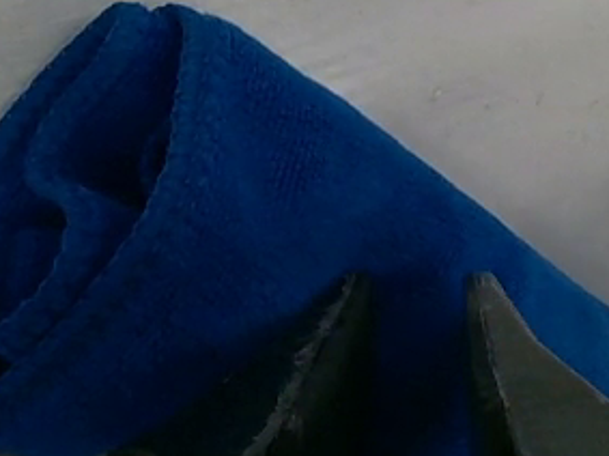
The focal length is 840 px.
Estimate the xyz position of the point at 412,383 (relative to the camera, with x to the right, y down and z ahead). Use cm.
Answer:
(1.9, 2.7, 15.0)

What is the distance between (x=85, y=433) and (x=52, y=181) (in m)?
0.036

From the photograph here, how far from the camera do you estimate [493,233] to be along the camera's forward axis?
159 millimetres

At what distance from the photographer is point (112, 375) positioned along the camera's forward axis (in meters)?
0.125

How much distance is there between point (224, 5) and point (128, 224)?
0.167 ft

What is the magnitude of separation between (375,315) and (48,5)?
0.245ft

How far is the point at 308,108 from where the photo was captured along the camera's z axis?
13.7 centimetres

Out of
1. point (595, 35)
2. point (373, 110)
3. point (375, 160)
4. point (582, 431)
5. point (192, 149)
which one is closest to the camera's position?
point (582, 431)

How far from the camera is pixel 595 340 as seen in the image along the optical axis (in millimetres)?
176

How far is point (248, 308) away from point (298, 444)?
44 millimetres

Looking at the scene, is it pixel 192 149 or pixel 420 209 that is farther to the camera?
pixel 420 209

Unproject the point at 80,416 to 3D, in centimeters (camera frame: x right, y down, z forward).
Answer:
(-3.0, 2.6, 12.6)

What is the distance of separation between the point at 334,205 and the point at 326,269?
0.011 metres

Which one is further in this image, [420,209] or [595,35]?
[595,35]

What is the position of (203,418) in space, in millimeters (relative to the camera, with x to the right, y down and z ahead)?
(-10, 19, 91)

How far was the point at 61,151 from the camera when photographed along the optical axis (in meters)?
0.131

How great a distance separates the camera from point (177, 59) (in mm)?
131

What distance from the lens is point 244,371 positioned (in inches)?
4.13

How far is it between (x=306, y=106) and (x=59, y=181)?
0.038 meters

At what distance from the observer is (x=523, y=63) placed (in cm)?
18.8

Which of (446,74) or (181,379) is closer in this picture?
(181,379)

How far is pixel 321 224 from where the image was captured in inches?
5.48

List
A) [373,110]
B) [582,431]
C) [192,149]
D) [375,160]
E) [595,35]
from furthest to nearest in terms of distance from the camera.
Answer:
[595,35] → [373,110] → [375,160] → [192,149] → [582,431]
